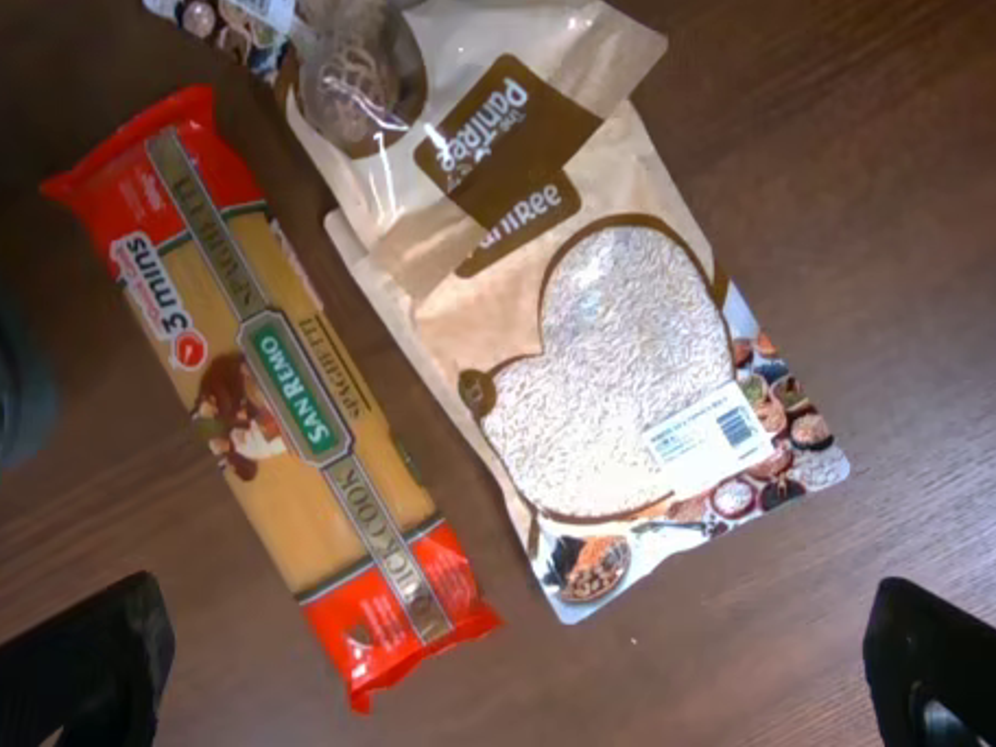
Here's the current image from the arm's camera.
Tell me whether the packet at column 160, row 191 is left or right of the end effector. Looks like left.
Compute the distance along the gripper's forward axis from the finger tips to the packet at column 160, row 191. About 27.1 cm along the axis.
